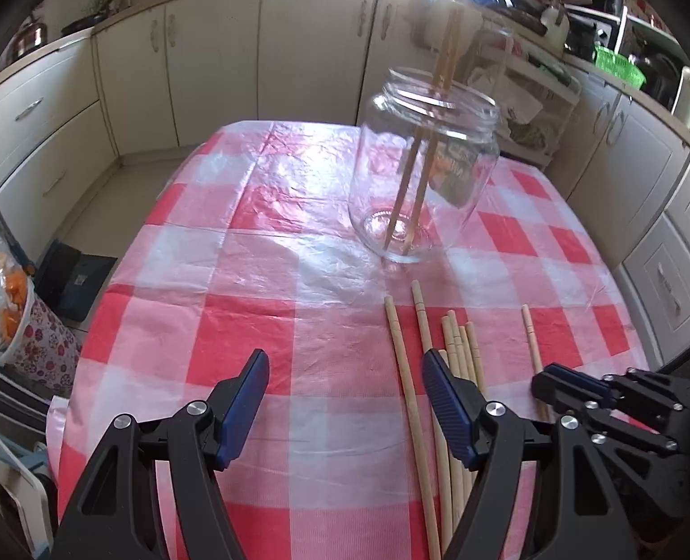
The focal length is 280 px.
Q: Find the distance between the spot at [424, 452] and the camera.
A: 11.4 cm
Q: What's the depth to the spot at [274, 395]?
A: 12.5 cm
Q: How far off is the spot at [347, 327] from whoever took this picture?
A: 15.5 cm
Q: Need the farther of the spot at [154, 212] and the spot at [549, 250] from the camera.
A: the spot at [549, 250]
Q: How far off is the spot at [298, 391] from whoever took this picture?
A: 12.8 cm
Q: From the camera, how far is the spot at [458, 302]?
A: 17.7 cm
